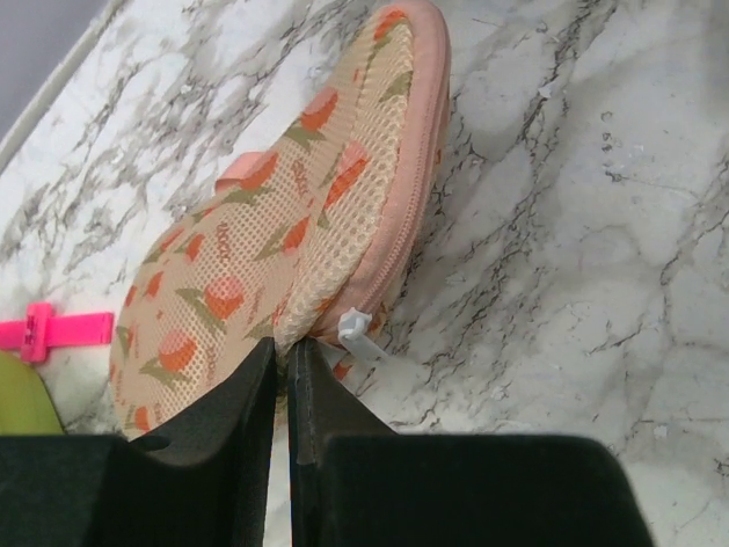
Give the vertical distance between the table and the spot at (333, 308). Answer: about 0.170 meters
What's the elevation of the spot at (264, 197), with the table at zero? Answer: about 0.096 meters
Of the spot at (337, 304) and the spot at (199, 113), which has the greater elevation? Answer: the spot at (337, 304)
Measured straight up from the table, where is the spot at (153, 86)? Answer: about 0.000 meters
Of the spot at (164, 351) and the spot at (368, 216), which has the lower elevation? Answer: the spot at (164, 351)
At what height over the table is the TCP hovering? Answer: about 0.161 meters
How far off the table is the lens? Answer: about 0.293 meters
